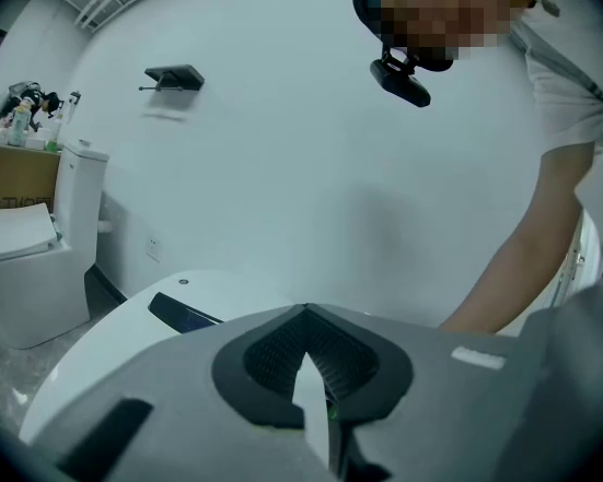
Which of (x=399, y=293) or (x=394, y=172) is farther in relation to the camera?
(x=399, y=293)

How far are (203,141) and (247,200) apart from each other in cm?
25.6

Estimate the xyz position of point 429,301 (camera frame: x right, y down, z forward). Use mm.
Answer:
(404, 199, 441)

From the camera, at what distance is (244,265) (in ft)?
1.538

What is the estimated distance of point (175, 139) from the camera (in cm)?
42.4

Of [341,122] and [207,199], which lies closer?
[341,122]

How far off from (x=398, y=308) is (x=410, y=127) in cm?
54.0

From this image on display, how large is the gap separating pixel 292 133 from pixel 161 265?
25.15 inches

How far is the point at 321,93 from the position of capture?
0.364 metres

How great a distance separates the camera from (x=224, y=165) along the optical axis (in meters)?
0.425

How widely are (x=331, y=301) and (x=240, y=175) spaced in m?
0.443

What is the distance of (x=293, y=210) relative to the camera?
429 mm

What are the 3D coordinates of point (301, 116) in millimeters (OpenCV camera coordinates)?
(1, -342, 382)

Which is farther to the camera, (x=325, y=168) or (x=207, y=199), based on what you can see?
(x=207, y=199)

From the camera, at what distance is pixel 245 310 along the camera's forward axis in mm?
334

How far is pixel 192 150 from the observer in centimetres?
42.6

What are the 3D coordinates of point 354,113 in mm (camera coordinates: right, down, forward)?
(147, -350, 367)

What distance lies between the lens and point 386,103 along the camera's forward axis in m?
0.351

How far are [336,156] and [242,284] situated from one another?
1.419 ft

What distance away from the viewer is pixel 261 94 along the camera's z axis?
37.8 centimetres

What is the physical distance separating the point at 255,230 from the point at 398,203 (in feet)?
1.305
